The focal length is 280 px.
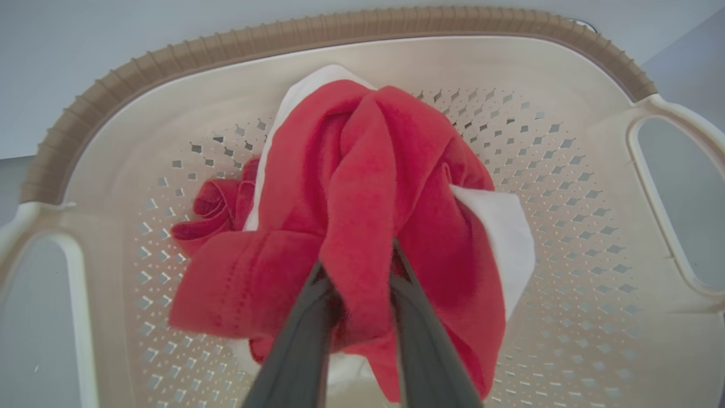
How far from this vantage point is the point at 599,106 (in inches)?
5.23

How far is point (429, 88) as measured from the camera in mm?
156

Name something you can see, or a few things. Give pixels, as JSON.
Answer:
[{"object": "red clothes", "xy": [363, 170]}]

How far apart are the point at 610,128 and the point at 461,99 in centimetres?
7.5

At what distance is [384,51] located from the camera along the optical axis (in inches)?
5.20

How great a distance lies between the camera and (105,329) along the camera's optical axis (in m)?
0.13

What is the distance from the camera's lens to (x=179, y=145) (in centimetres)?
13.9

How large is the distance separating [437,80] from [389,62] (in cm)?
3.3

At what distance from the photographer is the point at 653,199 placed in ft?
0.41

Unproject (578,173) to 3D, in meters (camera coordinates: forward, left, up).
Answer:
(0.151, -0.120, 0.014)

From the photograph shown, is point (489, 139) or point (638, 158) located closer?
point (638, 158)

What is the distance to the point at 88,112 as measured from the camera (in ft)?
0.36

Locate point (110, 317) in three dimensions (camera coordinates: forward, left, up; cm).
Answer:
(13.3, 12.7, -6.0)

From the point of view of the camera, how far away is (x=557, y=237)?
0.17m

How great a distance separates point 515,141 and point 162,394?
25.3 centimetres

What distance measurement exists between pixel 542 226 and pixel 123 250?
252 millimetres

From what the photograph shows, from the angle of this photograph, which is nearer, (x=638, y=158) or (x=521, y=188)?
(x=638, y=158)
